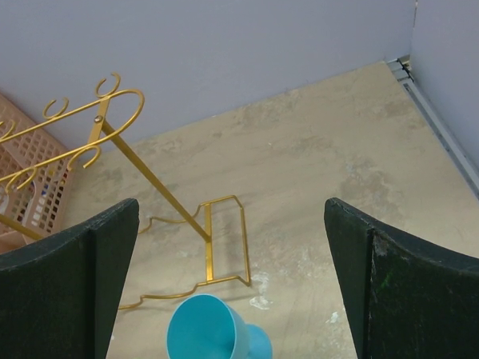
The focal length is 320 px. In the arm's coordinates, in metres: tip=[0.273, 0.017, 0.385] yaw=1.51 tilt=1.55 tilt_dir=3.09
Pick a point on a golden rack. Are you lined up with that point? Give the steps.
Golden rack: at (109, 131)
Where the gripper would land if it went straight down: (327, 337)
Error right in the picture ≈ -0.154 m
Error up in the picture ≈ 0.149 m
Picture right, in the arm's axes = (cos(yaw), sin(yaw)) = (cos(1.51), sin(1.51)) = (0.061, 0.998)
Picture up, in the arm's axes = (-sin(yaw), cos(yaw)) = (-0.998, 0.061)
Move = error right × picture right + error up × picture up = -0.154 × (0.061, 0.998) + 0.149 × (-0.998, 0.061) = (-0.158, -0.145) m
New position = tip + move = (0.273, 0.017) + (-0.158, -0.145) = (0.115, -0.128) m
Length of the move = √((-0.158)² + (-0.145)²) = 0.214 m
Lined up (within 0.02 m)? 0.214 ≥ 0.02, so no
